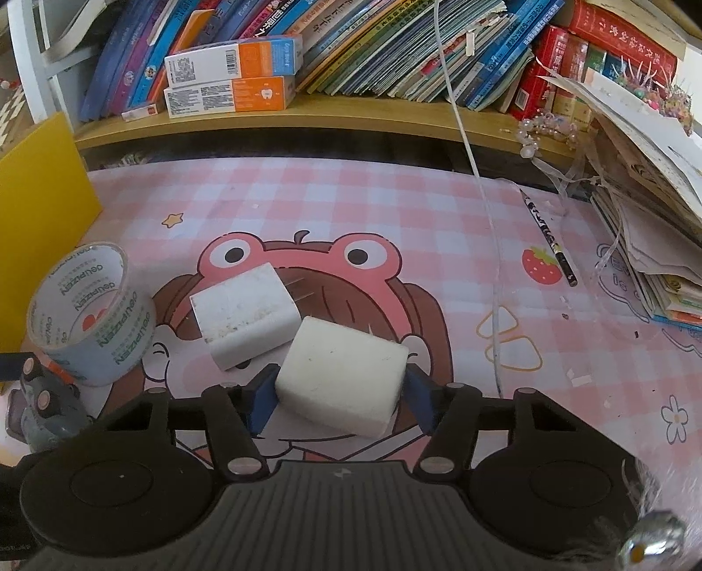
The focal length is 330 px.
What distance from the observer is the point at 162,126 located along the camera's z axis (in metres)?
0.304

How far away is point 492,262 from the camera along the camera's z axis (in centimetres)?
22.4

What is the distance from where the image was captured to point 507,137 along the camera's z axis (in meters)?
0.286

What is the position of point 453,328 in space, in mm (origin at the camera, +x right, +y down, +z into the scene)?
(68, 21, 187)

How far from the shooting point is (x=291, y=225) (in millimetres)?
242

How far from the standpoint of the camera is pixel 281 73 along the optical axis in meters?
0.269

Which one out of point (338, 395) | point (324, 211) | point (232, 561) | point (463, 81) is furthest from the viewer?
point (463, 81)

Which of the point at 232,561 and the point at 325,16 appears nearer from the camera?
the point at 232,561

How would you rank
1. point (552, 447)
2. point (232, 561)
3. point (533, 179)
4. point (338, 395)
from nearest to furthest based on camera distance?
point (232, 561) → point (552, 447) → point (338, 395) → point (533, 179)

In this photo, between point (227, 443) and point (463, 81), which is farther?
point (463, 81)

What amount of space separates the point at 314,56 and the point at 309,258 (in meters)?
0.253

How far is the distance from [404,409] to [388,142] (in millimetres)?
434

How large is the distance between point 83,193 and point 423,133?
1.127ft

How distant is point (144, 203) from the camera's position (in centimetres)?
26.6

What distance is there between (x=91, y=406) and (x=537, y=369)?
0.271m

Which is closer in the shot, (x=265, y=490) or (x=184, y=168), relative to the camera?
(x=265, y=490)

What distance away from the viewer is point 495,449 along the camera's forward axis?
0.138 m

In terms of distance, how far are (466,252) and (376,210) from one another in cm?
7.8

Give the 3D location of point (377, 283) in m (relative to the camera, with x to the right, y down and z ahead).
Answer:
(0.023, -0.006, 0.208)

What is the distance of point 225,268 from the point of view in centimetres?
21.4

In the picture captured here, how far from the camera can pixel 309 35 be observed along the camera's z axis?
27.7 cm

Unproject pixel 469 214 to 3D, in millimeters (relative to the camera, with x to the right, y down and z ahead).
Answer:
(109, -67, 257)

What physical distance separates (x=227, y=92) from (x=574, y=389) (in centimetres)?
40.0
